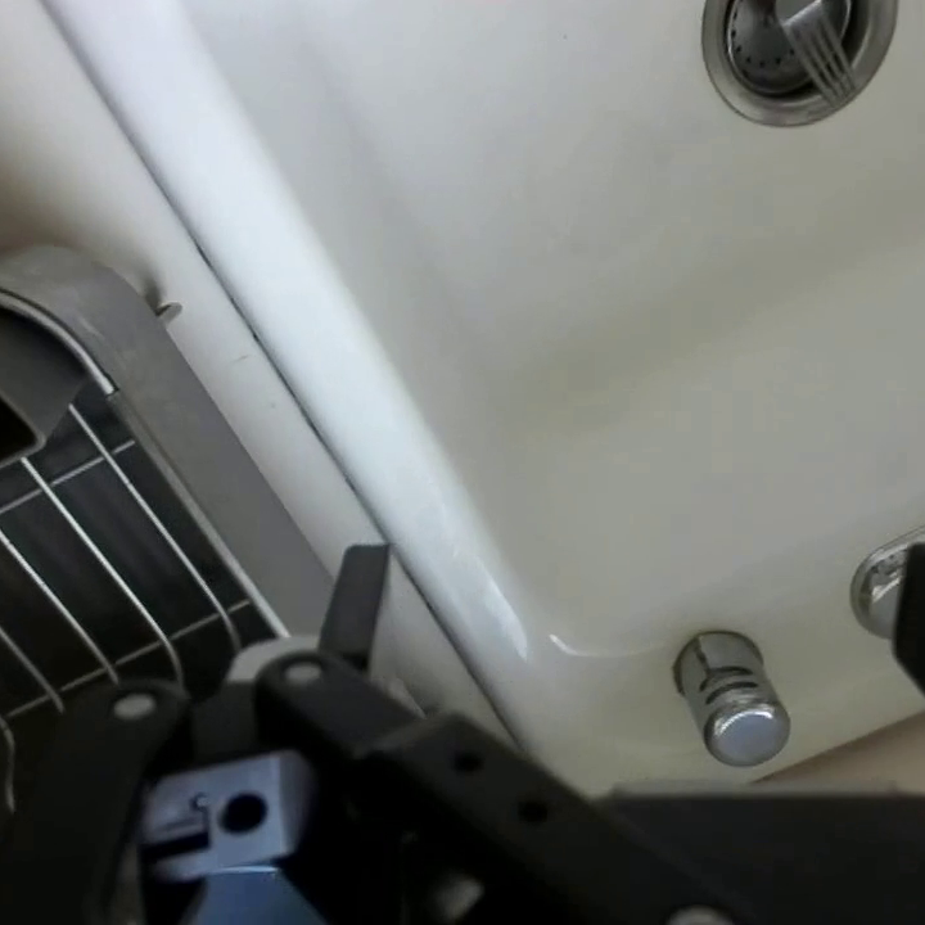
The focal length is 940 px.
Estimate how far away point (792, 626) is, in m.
0.471
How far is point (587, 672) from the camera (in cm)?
47.7
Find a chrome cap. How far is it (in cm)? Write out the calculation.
Pixel: (734, 699)
Edge pixels: (700, 632), (761, 763)
Span in pixels = √((761 − 700)² + (763 − 632)²) = 145 px
Physical span ≈ 6.6 cm
Depth = focal length × physical span ÷ span in pixels = 940 × 6.6 ÷ 145 = 42.8 cm
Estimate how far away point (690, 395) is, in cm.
57.9
